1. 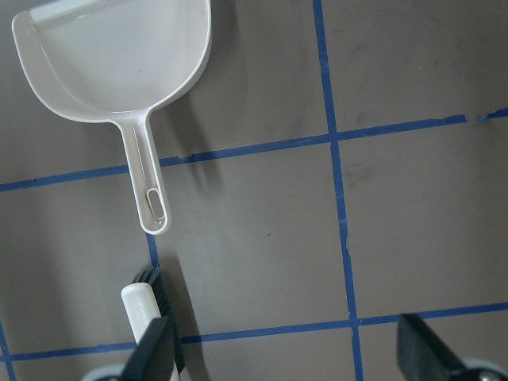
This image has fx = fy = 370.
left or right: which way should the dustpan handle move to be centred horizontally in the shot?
Right.
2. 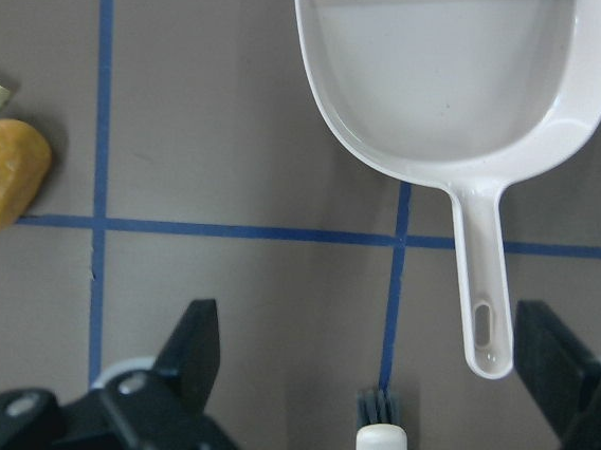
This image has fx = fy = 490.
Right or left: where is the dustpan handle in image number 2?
Right.
